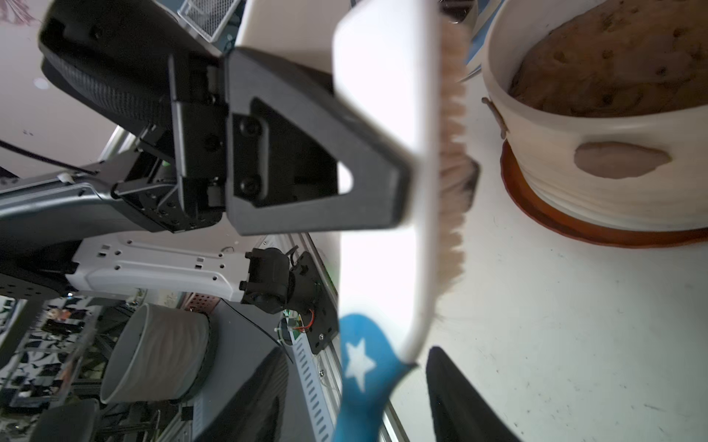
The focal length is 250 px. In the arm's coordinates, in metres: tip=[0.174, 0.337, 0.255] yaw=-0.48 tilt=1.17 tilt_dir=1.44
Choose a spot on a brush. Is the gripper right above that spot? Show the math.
Brush: at (385, 280)
Going straight down, the gripper lands at: (506, 382)
Offset right in the image ~ 0.032 m (measured parallel to the ground, though from here the point appears left of the landing spot)
Offset up in the image ~ 0.014 m
Image right, in the arm's axes = (cos(yaw), sin(yaw)) = (cos(-0.48), sin(-0.48)) = (0.887, -0.462)
Image up, in the arm's axes = (-sin(yaw), cos(yaw)) = (0.462, 0.887)
Move = offset right * image right + offset up * image up = 0.032 * (0.887, -0.462) + 0.014 * (0.462, 0.887) = (0.035, -0.002) m
Goal = tip + move = (0.174, 0.337) + (0.035, -0.002) = (0.209, 0.335) m
Length of the move = sqrt(0.035**2 + (-0.002)**2) = 0.035 m
Lined up (within 0.02 m)? 0.035 >= 0.02, so no
